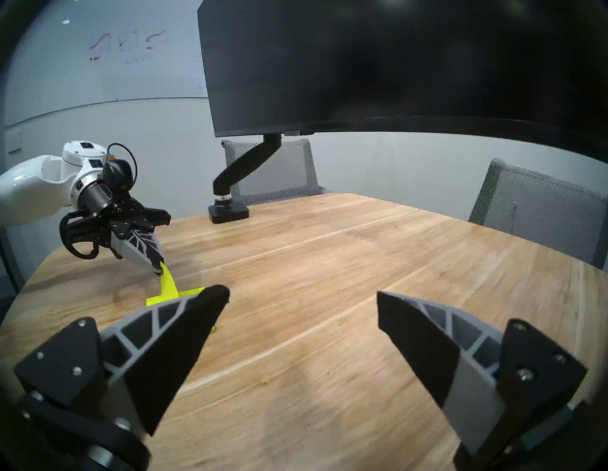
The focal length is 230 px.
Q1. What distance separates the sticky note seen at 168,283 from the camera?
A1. 0.251 m

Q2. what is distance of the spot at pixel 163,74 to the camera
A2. 1.389 m

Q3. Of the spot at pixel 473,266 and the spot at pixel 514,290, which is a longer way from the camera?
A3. the spot at pixel 473,266

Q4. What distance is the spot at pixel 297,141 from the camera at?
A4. 1.147 m

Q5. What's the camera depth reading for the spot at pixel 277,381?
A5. 0.201 m

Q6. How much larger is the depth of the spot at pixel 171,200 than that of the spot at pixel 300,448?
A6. 1.528 m

